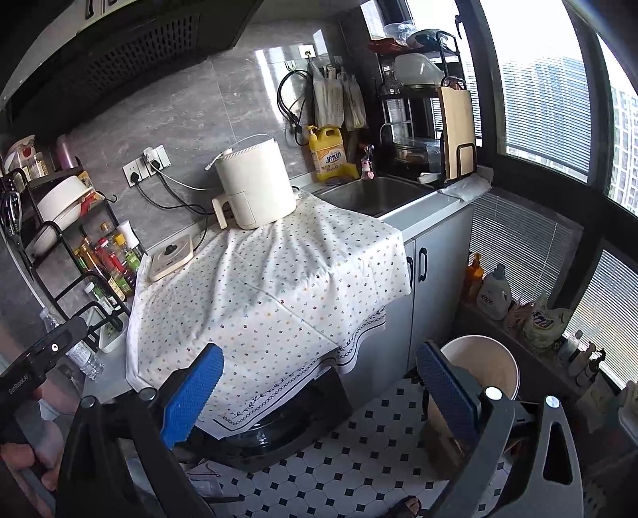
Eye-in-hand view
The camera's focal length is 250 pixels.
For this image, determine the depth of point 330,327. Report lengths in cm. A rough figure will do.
55 centimetres
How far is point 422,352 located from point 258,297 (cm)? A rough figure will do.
42 centimetres
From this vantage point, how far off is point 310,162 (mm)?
979 millimetres
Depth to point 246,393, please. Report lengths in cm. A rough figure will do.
52 centimetres
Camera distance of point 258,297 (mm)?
490 millimetres
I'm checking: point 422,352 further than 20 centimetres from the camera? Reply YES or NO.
NO
